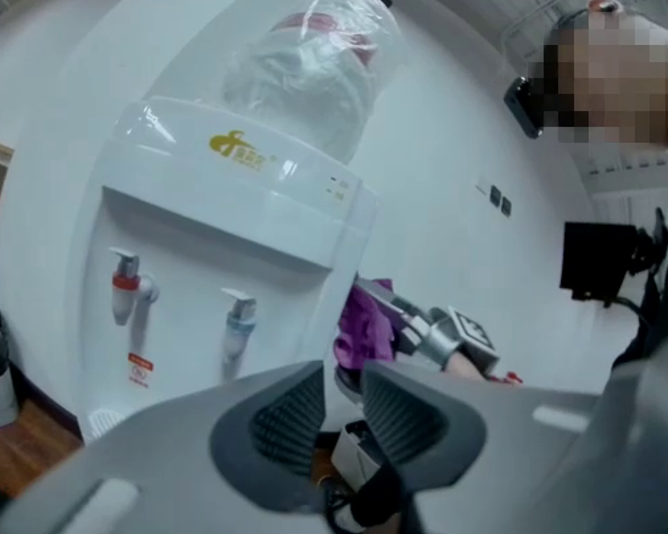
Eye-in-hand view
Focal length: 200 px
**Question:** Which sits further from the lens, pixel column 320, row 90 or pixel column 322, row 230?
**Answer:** pixel column 320, row 90

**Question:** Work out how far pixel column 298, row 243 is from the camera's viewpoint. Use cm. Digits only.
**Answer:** 17.8

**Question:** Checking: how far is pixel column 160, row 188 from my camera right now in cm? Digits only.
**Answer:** 13.2

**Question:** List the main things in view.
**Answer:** Water dispenser, plastic-covered bottle, two taps, purple cloth, gripper jaws, person, wall switches, black screen-like device

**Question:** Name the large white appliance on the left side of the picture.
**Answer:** A water dispenser

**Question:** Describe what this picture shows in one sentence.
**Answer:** A gripper's dark jaws are in front of a white water dispenser with a plastic-covered bottle on top, while a purple cloth is held beside it and a person with a blurred face stands at the right.

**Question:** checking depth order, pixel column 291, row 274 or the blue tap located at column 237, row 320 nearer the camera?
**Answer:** blue tap located at column 237, row 320

